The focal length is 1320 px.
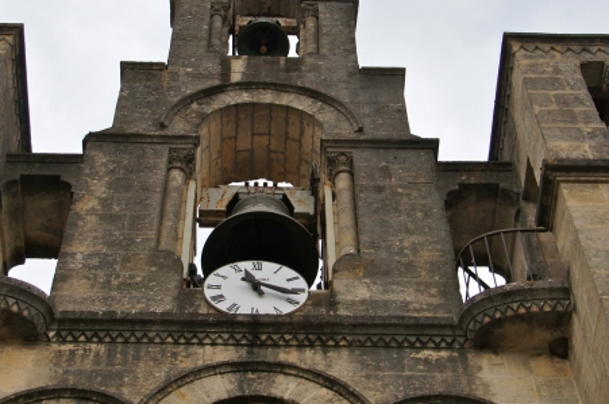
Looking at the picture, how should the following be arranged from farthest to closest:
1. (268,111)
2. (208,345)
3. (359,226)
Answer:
(268,111), (359,226), (208,345)

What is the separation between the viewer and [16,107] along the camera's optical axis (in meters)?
17.8

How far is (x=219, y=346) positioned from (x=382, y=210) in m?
3.42

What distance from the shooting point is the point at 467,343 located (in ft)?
42.8

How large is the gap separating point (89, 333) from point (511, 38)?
291 inches

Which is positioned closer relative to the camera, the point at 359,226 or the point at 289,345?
the point at 289,345

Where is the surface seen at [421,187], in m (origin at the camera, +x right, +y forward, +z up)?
(1.41, 15.94, 0.18)

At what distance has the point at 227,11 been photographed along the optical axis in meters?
21.2

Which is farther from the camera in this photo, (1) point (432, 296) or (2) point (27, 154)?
(2) point (27, 154)

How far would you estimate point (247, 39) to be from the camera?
20947 mm

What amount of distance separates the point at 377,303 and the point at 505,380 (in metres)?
1.70

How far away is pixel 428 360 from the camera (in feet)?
42.0

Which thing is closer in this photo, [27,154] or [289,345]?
[289,345]

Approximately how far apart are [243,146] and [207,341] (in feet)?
19.0

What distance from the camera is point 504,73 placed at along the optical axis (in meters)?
17.6

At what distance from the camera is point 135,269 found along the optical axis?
1414 cm

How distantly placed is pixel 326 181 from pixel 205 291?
336cm

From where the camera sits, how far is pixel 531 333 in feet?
42.9

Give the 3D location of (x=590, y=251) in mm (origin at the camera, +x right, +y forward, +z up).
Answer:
(2765, 12846, -482)

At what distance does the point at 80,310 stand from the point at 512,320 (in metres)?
4.31

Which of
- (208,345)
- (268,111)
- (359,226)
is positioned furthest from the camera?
(268,111)

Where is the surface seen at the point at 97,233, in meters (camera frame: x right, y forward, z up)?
(-2.31, 14.77, -0.35)

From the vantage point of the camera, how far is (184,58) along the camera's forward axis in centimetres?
1908
